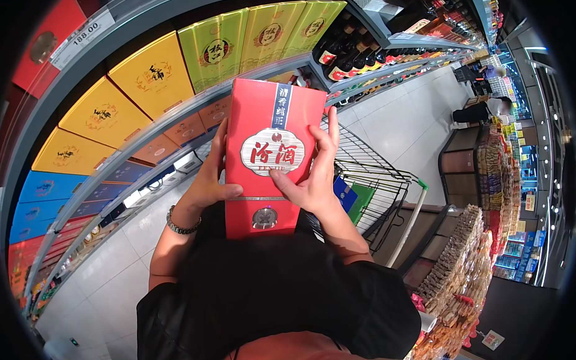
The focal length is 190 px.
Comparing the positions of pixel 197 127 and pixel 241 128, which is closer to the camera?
pixel 241 128

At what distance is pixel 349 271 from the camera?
26.2 centimetres

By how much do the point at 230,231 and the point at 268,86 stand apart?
249 mm

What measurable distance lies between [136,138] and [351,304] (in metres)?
0.61

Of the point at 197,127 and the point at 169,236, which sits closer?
the point at 169,236

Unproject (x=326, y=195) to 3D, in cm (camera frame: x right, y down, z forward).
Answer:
(6.1, 2.4, 30.1)

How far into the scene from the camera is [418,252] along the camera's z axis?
3.611ft

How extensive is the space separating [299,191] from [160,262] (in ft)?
1.00

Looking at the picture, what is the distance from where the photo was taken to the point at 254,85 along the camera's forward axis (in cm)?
22.3

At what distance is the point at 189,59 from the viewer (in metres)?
0.29

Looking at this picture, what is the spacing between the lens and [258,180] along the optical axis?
291 mm

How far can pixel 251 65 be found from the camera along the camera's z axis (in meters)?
0.46

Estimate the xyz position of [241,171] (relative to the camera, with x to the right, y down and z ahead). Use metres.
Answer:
(-0.068, -0.013, 0.274)

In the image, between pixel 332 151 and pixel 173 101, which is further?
pixel 173 101

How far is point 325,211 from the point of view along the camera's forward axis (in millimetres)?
317

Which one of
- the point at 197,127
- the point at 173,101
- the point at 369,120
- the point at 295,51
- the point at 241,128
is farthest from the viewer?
the point at 369,120

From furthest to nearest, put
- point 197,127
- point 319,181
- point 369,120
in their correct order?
point 369,120
point 197,127
point 319,181

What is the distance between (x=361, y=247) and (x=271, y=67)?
568 millimetres

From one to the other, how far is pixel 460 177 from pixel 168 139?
8.262 ft

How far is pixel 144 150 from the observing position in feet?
1.69

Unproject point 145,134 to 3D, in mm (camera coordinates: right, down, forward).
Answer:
(-405, -132, 422)

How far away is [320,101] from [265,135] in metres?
0.09

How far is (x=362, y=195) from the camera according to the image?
957 millimetres
